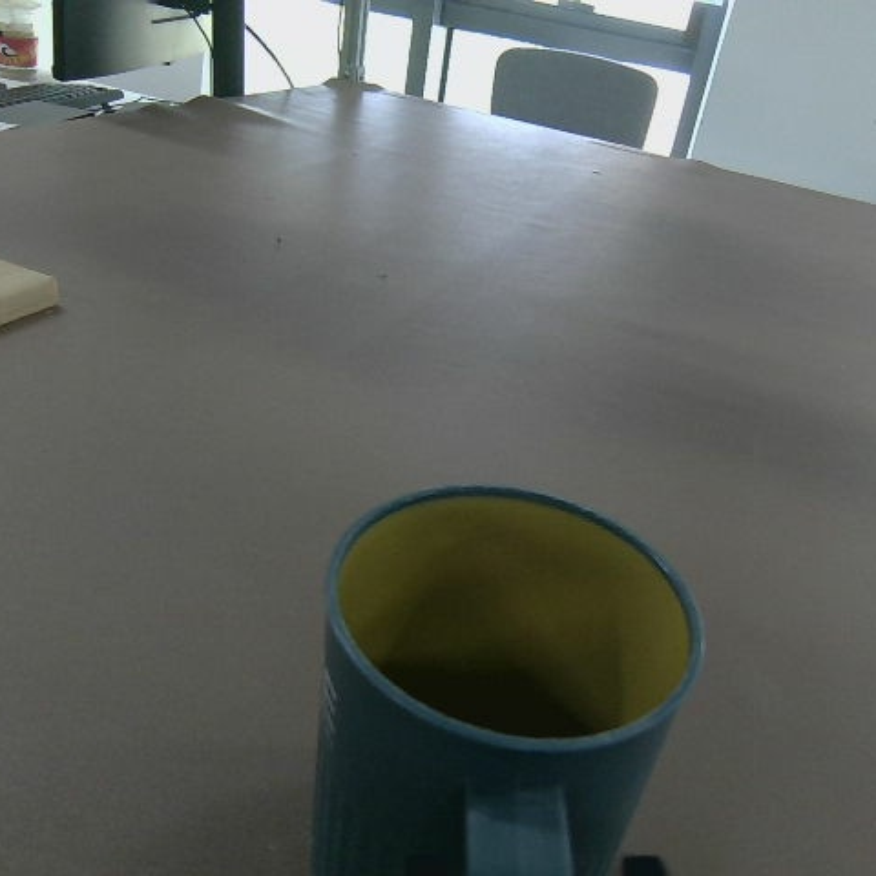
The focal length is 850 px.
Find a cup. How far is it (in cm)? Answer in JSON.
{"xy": [515, 646], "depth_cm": 23.0}
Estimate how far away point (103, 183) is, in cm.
70.7
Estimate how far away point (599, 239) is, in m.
0.806
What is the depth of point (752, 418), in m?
0.512
